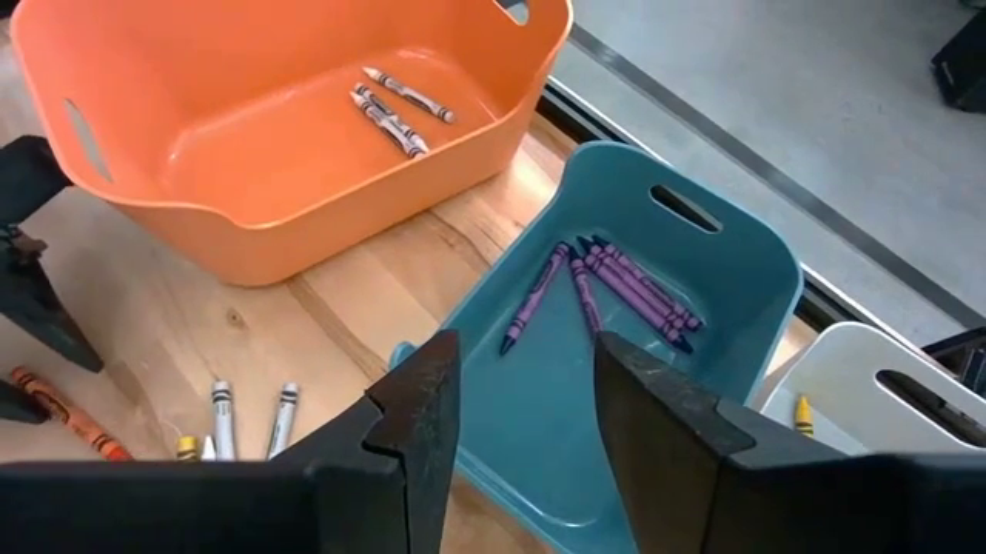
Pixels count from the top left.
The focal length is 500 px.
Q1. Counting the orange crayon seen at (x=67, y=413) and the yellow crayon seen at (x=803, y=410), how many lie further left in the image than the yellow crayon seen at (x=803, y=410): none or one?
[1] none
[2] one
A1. 2

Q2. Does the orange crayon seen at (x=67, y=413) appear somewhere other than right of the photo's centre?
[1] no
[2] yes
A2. 2

